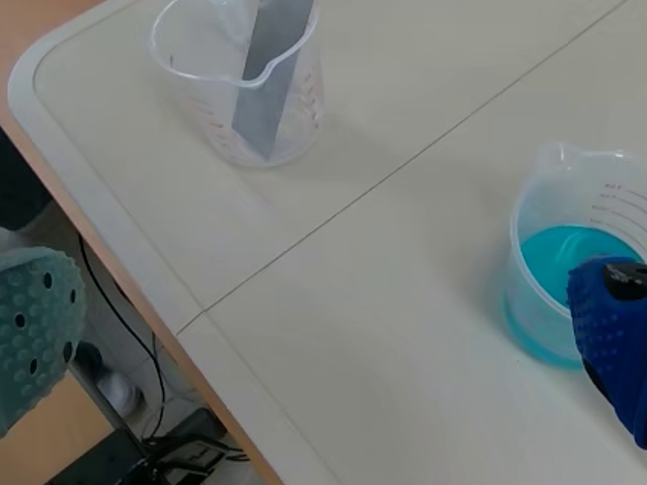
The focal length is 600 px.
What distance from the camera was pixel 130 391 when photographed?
1225 millimetres

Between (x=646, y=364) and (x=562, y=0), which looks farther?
(x=562, y=0)

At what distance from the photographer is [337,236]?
0.360m

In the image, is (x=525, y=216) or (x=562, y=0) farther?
(x=562, y=0)

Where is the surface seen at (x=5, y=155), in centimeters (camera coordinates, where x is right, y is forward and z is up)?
(-65.2, 129.1, 17.8)

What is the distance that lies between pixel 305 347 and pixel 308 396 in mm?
27

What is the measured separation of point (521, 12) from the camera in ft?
1.397

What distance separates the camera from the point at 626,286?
0.092 m

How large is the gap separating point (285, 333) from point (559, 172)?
0.168 metres

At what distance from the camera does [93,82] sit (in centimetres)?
44.0

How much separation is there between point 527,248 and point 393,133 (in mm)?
125

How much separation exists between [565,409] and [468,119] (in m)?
0.194

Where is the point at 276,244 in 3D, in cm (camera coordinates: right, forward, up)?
(-2.8, 36.2, -0.1)

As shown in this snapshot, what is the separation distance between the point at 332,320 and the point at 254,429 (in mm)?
71

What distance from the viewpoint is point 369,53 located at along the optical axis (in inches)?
16.74

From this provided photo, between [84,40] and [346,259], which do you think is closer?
[346,259]

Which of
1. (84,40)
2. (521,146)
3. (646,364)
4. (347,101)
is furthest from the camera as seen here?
(84,40)

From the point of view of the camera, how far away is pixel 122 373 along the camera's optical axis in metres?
1.294

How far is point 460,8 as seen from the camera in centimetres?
43.5

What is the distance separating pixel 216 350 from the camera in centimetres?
33.5

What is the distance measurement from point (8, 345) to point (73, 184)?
1.080ft

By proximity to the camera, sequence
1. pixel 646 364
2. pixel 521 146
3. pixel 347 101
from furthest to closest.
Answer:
1. pixel 347 101
2. pixel 521 146
3. pixel 646 364

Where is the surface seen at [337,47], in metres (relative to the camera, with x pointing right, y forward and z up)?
(0.010, 0.431, 0.139)
